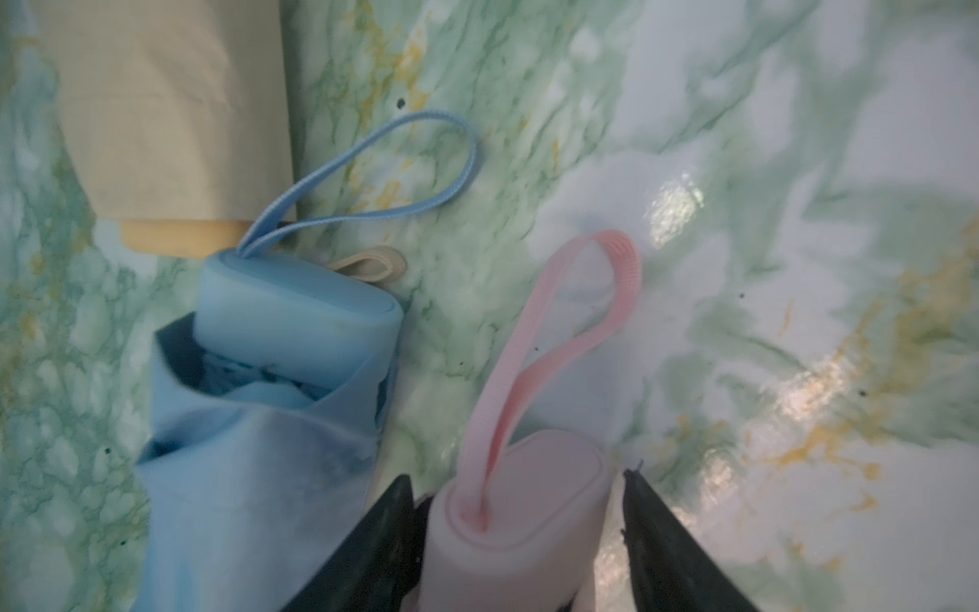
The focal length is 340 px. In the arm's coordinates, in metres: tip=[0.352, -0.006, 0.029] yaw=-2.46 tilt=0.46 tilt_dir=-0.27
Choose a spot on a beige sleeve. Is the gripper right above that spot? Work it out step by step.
Beige sleeve: pixel (171, 94)
Spot straight below the gripper: (525, 459)
Offset right in the picture ≈ -0.088 m
Offset up in the picture ≈ 0.100 m
Picture right, in the arm's axes = (cos(yaw), sin(yaw)) = (cos(-2.46), sin(-2.46)) = (-0.777, -0.630)
Picture up, in the arm's axes = (-sin(yaw), cos(yaw)) = (0.630, -0.777)
Move = offset right × picture right + offset up × picture up = -0.088 × (-0.777, -0.630) + 0.100 × (0.630, -0.777) = (0.131, -0.022) m
New position = tip + move = (0.352, -0.006) + (0.131, -0.022) = (0.483, -0.028) m
Length of the move = √(0.131² + (-0.022)²) = 0.133 m
Lined up (within 0.02 m)? 0.133 ≥ 0.02, so no
